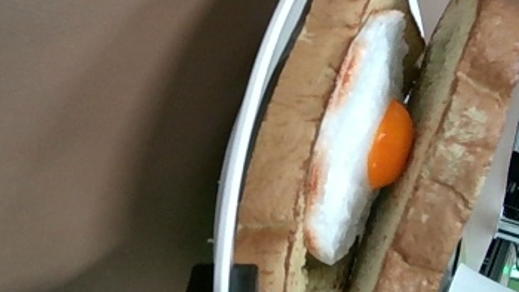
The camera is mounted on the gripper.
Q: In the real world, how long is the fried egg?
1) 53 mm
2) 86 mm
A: 2
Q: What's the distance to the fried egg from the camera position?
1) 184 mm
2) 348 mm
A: 1
